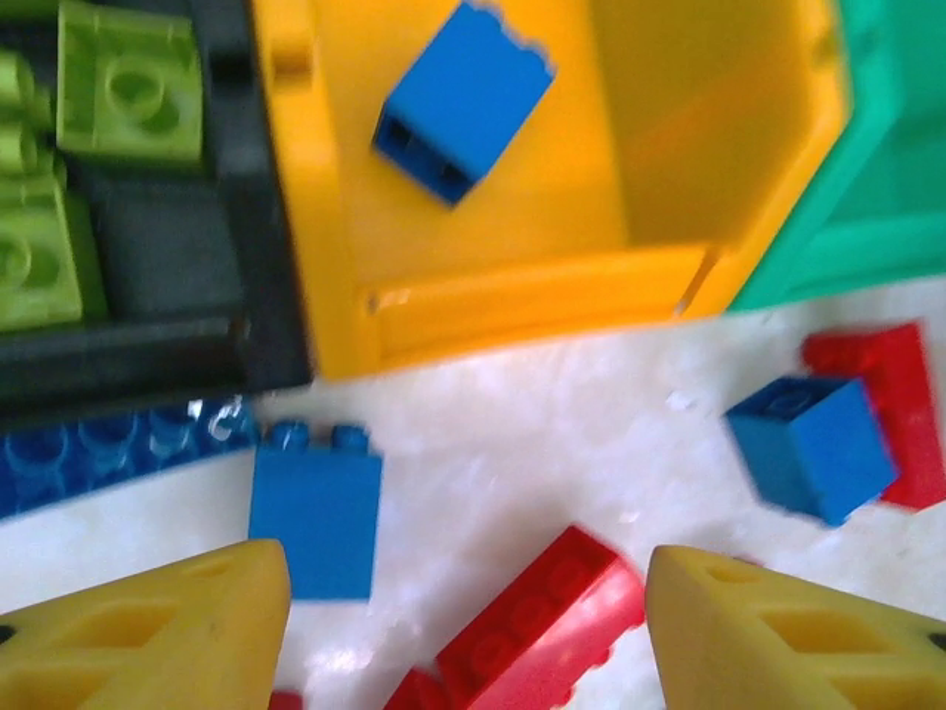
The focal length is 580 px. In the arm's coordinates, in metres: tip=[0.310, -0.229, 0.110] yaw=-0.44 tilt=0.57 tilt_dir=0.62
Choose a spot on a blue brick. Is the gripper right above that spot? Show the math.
Blue brick: at (317, 496)
Where the gripper would land: (379, 480)
Error right in the picture ~ -0.020 m
Error up in the picture ~ 0.003 m
Picture right, in the arm's axes = (cos(yaw), sin(yaw)) = (cos(-0.44), sin(-0.44)) = (0.905, -0.426)
Picture up, in the arm's axes = (-sin(yaw), cos(yaw)) = (0.426, 0.905)
Move = error right * picture right + error up * picture up = -0.020 * (0.905, -0.426) + 0.003 * (0.426, 0.905) = (-0.017, 0.011) m
Target = tip + move = (0.310, -0.229) + (-0.017, 0.011) = (0.293, -0.218) m
Length of the move = sqrt((-0.017)**2 + 0.011**2) = 0.02025 m
Lined up (within 0.02 m)? 0.02025 >= 0.02, so no
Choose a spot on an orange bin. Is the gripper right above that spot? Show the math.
Orange bin: at (685, 124)
Where the gripper would land: (379, 480)
Error right in the picture ~ 0.078 m
Error up in the picture ~ 0.104 m
Picture right, in the arm's axes = (cos(yaw), sin(yaw)) = (cos(-0.44), sin(-0.44)) = (0.905, -0.426)
Picture up, in the arm's axes = (-sin(yaw), cos(yaw)) = (0.426, 0.905)
Move = error right * picture right + error up * picture up = 0.078 * (0.905, -0.426) + 0.104 * (0.426, 0.905) = (0.115, 0.061) m
Target = tip + move = (0.310, -0.229) + (0.115, 0.061) = (0.425, -0.168) m
Length of the move = sqrt(0.115**2 + 0.061**2) = 0.130 m
Lined up (within 0.02 m)? 0.130 >= 0.02, so no
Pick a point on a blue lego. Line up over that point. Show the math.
Blue lego: at (451, 117)
Where the gripper would land: (379, 480)
Error right in the picture ~ 0.011 m
Error up in the picture ~ 0.099 m
Picture right, in the arm's axes = (cos(yaw), sin(yaw)) = (cos(-0.44), sin(-0.44)) = (0.905, -0.426)
Picture up, in the arm's axes = (-sin(yaw), cos(yaw)) = (0.426, 0.905)
Move = error right * picture right + error up * picture up = 0.011 * (0.905, -0.426) + 0.099 * (0.426, 0.905) = (0.052, 0.085) m
Target = tip + move = (0.310, -0.229) + (0.052, 0.085) = (0.362, -0.144) m
Length of the move = sqrt(0.052**2 + 0.085**2) = 0.100 m
Lined up before moving (within 0.02 m)? 0.100 >= 0.02, so no
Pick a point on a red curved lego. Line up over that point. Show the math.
Red curved lego: at (881, 355)
Where the gripper would land: (379, 480)
Error right in the picture ~ 0.162 m
Error up in the picture ~ 0.040 m
Picture right, in the arm's axes = (cos(yaw), sin(yaw)) = (cos(-0.44), sin(-0.44)) = (0.905, -0.426)
Picture up, in the arm's axes = (-sin(yaw), cos(yaw)) = (0.426, 0.905)
Move = error right * picture right + error up * picture up = 0.162 * (0.905, -0.426) + 0.040 * (0.426, 0.905) = (0.164, -0.033) m
Target = tip + move = (0.310, -0.229) + (0.164, -0.033) = (0.474, -0.262) m
Length of the move = sqrt(0.164**2 + (-0.033)**2) = 0.167 m
Lined up before moving (within 0.02 m)? 0.167 >= 0.02, so no
